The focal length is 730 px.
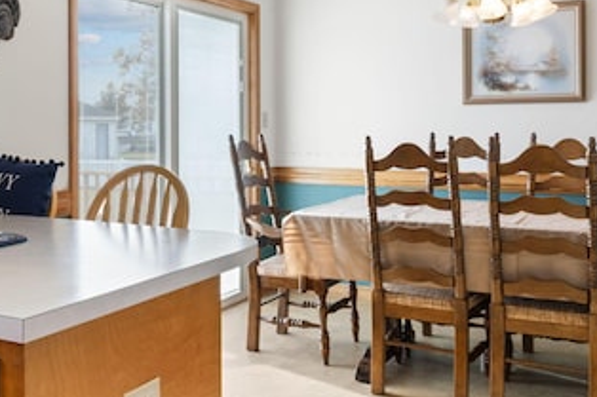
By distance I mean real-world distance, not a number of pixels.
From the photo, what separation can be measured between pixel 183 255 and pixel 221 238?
0.83 ft

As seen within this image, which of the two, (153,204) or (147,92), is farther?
(147,92)

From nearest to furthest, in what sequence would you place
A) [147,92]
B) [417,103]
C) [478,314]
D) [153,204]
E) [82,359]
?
[82,359], [153,204], [478,314], [147,92], [417,103]

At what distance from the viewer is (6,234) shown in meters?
1.80

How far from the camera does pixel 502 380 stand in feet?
10.3

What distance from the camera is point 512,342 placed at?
3943 mm

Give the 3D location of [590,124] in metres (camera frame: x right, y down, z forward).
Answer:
(1.77, -0.46, 4.59)

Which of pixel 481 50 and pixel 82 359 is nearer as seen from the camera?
pixel 82 359

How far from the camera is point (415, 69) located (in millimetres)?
4949

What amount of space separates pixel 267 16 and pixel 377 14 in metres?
0.80

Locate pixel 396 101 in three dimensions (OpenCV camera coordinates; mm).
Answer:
(663, -671, 5028)

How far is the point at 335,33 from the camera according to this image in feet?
16.9

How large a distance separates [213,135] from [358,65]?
1.15m

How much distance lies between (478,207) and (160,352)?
2.69m

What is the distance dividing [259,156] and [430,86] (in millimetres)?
1506

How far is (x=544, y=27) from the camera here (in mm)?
4613

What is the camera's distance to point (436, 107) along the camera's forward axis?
4918mm

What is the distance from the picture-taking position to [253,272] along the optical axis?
3.74m

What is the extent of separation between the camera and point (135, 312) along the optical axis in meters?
1.36

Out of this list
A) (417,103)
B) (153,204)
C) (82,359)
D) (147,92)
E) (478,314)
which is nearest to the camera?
(82,359)

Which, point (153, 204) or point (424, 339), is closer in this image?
point (153, 204)

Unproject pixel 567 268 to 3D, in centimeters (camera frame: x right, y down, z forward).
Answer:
(106, 27, 304)

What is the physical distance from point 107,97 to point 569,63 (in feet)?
9.21
